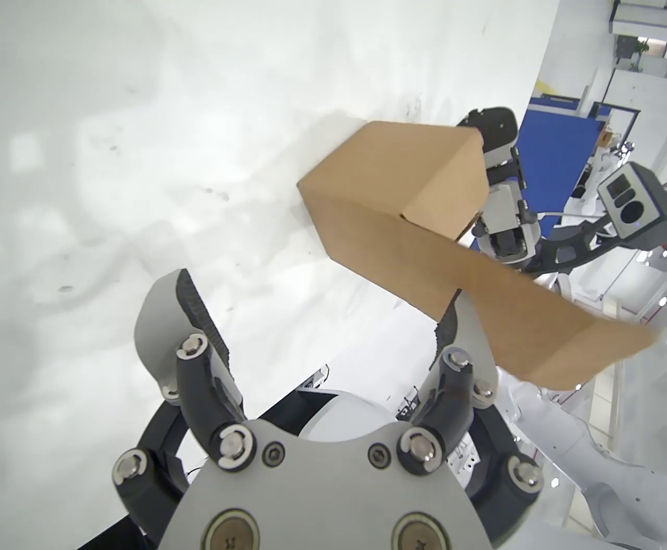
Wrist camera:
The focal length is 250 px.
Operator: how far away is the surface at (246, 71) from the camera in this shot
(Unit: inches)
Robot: 4.5 inches
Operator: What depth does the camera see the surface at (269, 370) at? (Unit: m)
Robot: 0.242 meters
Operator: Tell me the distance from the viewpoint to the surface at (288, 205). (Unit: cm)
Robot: 16.9 centimeters
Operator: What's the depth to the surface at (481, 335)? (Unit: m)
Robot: 0.097 meters
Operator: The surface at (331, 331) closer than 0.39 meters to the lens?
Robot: Yes
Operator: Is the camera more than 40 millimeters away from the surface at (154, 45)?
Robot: Yes
